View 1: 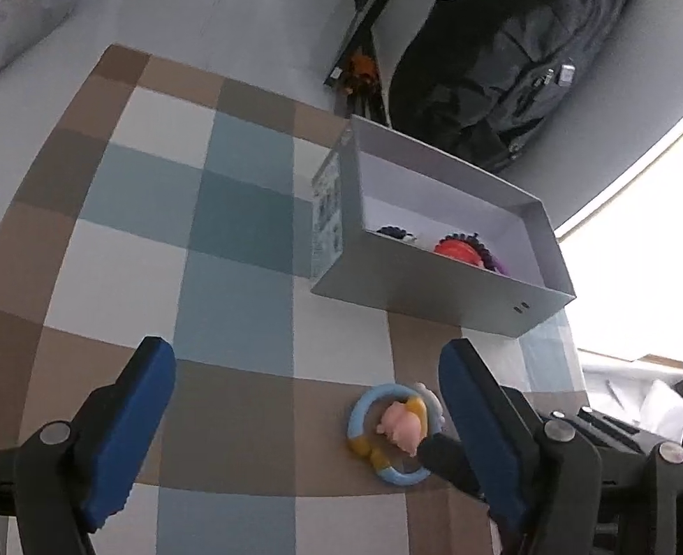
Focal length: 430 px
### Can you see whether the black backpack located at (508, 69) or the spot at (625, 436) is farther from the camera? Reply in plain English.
That would be the black backpack located at (508, 69).

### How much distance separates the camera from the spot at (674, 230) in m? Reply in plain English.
I'd say 0.53 m.

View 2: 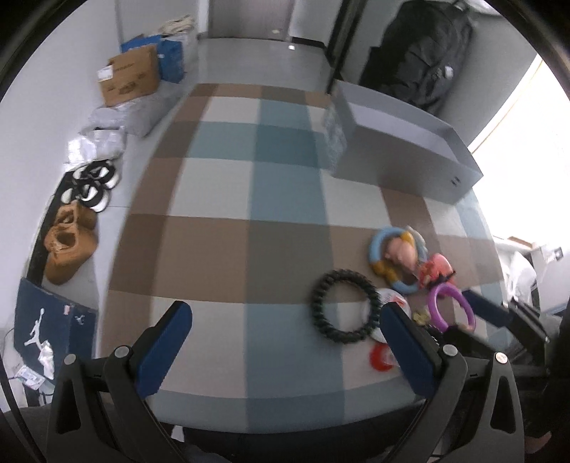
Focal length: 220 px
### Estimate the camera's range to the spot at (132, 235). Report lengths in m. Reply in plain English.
It's about 0.14 m away.

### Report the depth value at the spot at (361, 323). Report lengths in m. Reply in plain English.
The camera is 0.14 m from the spot at (361, 323).

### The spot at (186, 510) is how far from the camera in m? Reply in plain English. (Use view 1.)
Its depth is about 0.16 m.

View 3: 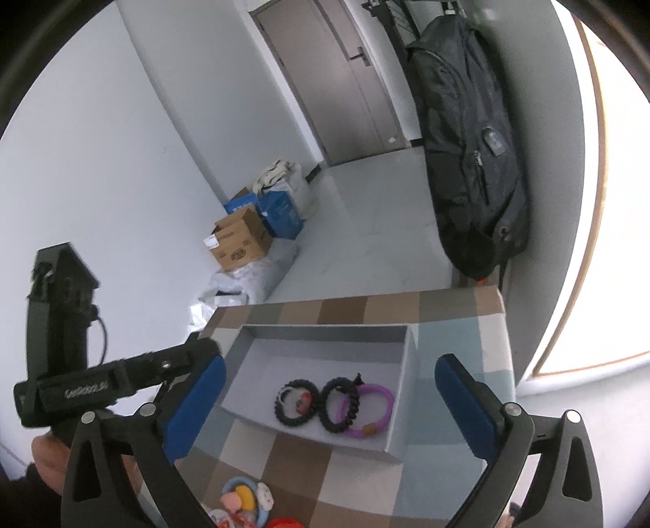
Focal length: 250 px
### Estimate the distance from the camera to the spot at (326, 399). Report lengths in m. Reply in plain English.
Estimated at 0.22 m.

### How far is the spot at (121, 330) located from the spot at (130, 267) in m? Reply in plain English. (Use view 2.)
They're about 0.05 m apart.

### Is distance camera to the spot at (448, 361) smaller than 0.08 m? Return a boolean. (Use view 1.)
false

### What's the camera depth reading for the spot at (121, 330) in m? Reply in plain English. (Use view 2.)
About 0.11 m.

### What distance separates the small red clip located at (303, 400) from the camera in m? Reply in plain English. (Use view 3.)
It's 0.23 m away.

